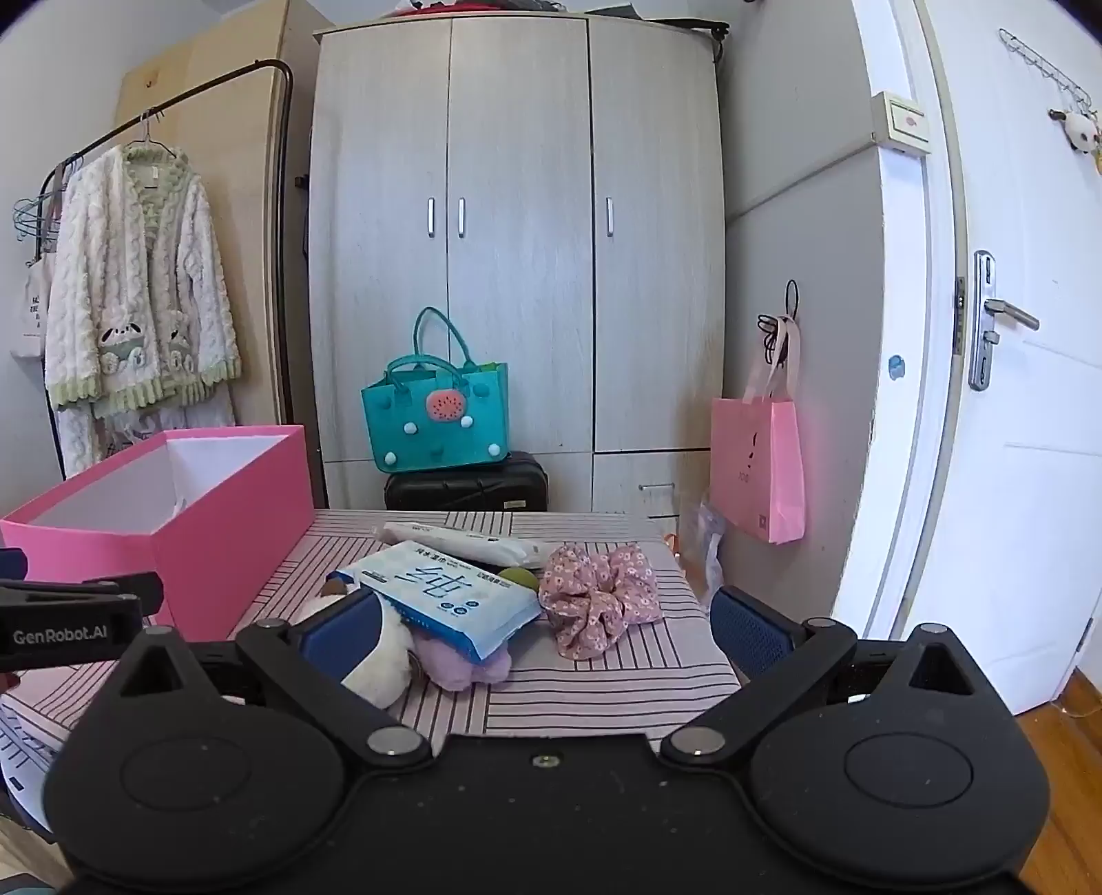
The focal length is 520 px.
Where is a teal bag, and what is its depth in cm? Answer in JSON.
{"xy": [434, 414], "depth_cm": 100.6}
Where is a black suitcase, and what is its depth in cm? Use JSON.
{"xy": [514, 482], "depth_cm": 105.5}
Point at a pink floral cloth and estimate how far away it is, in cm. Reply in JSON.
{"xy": [591, 597], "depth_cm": 33.7}
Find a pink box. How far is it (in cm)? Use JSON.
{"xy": [200, 508], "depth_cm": 29.8}
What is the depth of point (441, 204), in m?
1.04
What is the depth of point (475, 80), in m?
0.94
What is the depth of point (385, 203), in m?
1.03
